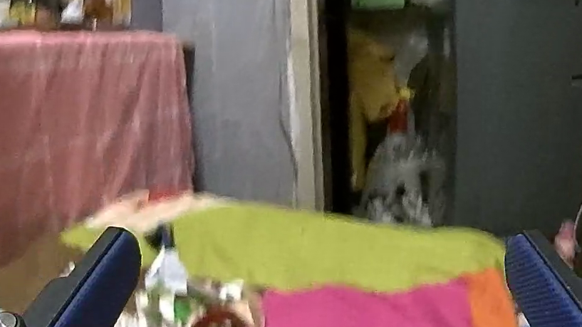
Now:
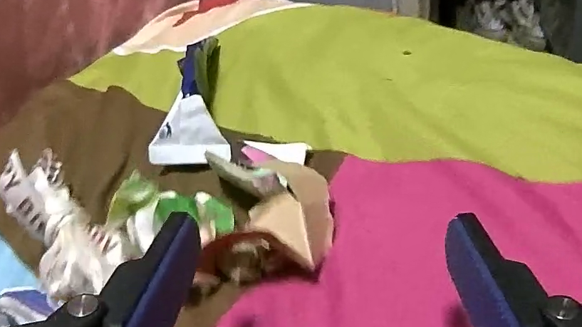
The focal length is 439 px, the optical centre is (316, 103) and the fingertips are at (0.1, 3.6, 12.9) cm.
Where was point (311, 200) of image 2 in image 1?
[252, 304]
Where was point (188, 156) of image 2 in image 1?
[172, 285]
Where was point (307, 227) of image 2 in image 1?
[251, 316]
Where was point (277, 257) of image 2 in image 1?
out of view
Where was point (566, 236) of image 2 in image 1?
[403, 316]
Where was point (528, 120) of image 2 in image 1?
[383, 264]
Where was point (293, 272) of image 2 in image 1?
out of view
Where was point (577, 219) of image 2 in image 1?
[408, 308]
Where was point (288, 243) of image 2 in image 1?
[243, 320]
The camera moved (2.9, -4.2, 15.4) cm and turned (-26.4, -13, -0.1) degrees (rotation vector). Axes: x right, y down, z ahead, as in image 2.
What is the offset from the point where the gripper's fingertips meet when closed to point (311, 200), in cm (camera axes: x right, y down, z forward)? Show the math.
Match in image 1: (252, 304)
Lens distortion: too large to triangulate
Depth ≈ 17.9 cm
Right of the camera = (x − centre x) × depth / focal length = (311 − 316) × 17.9 / 439 = -0.2 cm
Down from the camera = (y − centre y) × depth / focal length = (200 − 103) × 17.9 / 439 = 4.0 cm
Offset = (right, down, depth) − fingertips = (-0.2, 4.0, 17.9) − (0.1, 3.6, 12.9) = (-0.3, 0.4, 5.0) cm
Between the fingers? no
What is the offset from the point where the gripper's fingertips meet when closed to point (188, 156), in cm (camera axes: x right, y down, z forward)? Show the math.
Match in image 1: (172, 285)
Lens distortion: too large to triangulate
Depth ≈ 22.7 cm
Right of the camera ≈ -6.9 cm
Down from the camera ≈ 2.9 cm
Offset = (right, down, depth) − fingertips = (-6.9, 2.9, 22.7) − (0.1, 3.6, 12.9) = (-7.0, -0.7, 9.8) cm
Between the fingers? no
